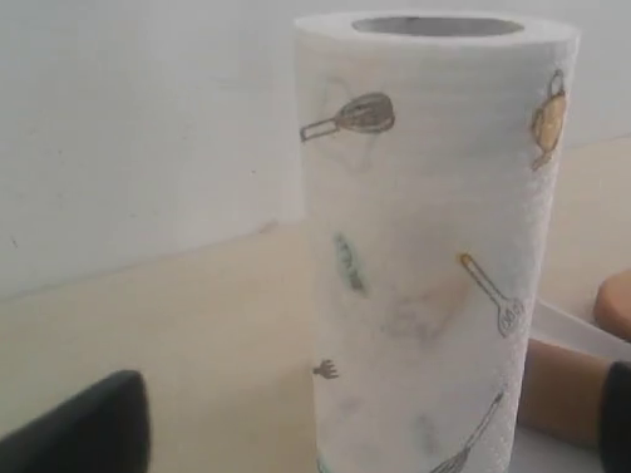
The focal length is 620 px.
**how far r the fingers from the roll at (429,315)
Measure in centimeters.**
7.0 centimeters.

